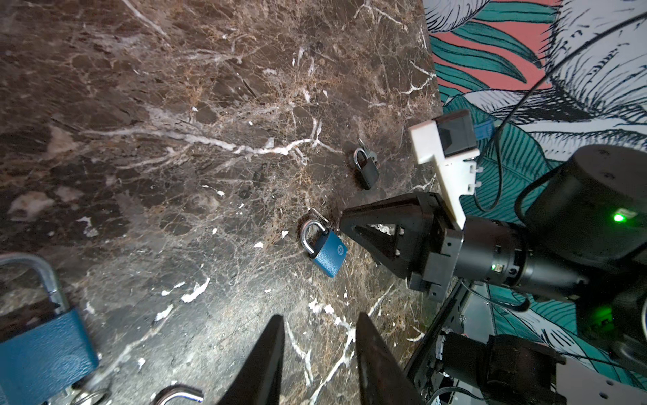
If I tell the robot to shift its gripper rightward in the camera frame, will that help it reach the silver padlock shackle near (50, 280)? no
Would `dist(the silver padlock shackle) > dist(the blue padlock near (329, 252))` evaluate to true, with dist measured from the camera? no
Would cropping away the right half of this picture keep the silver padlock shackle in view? yes
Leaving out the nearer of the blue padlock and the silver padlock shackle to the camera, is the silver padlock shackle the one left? no
